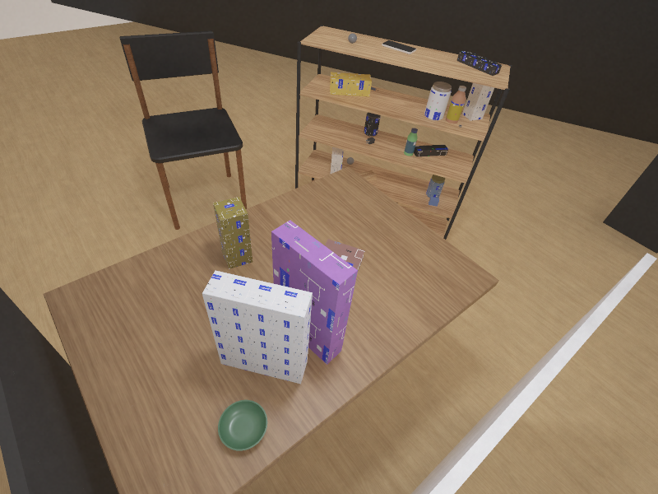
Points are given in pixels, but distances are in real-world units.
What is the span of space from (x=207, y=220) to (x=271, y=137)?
37.67 inches

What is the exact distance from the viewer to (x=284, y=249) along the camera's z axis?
786mm

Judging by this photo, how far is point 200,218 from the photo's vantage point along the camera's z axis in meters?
2.18

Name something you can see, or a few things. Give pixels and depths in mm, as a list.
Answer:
- box [234,231]: 1022 mm
- bowl [243,425]: 819 mm

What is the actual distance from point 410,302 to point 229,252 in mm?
530

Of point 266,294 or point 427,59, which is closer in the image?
point 266,294

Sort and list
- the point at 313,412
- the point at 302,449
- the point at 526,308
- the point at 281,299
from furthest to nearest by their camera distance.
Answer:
1. the point at 526,308
2. the point at 302,449
3. the point at 313,412
4. the point at 281,299

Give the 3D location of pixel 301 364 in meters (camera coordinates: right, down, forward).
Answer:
(-0.059, 0.252, 0.823)

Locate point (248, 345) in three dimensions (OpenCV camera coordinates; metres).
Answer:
(-0.171, 0.210, 0.815)

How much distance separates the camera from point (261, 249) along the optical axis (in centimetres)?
117.9

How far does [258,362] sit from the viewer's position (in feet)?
2.83

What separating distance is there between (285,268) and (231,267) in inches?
13.50

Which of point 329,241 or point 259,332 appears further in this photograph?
point 329,241

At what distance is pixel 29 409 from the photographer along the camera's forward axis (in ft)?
2.35

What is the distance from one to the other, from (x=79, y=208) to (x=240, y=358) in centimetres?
182.9

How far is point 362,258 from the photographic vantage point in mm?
1177

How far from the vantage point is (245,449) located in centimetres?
77.0

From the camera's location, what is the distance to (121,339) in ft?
3.08
